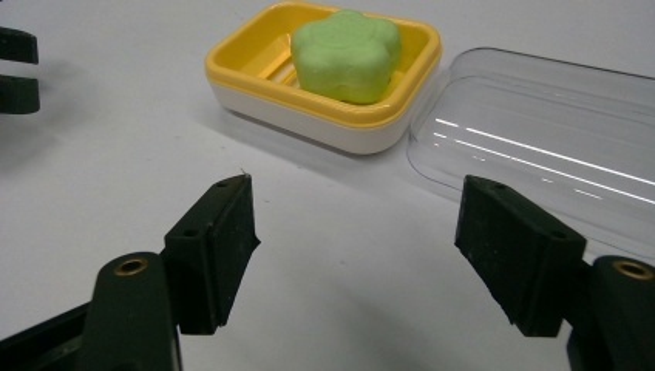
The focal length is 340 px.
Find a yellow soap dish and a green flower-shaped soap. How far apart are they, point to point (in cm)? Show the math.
Yellow soap dish: at (249, 59), depth ≈ 23.0 cm
Green flower-shaped soap: at (348, 51), depth ≈ 17.7 cm
Gap in the image plane ≈ 6.6 cm
Depth gap = 23.0 − 17.7 = 5.3 cm
Distance = √(gap in the image plane² + depth gap²) = √(6.6² + 5.3²) = 8.5 cm
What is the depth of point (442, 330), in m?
0.133
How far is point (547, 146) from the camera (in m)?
0.179
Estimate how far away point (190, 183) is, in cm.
19.4
